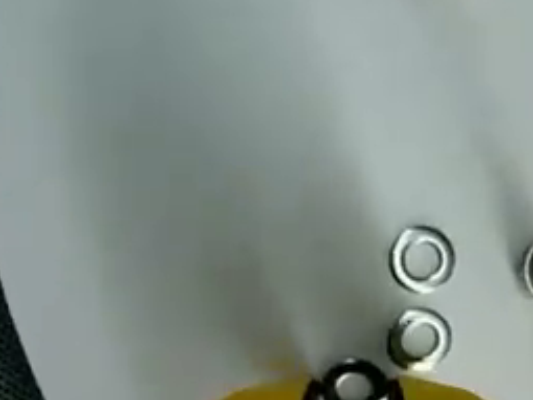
Determine whether the washer at pixel column 416, row 237 is narrower than 1.8 inches.
Answer: Yes.
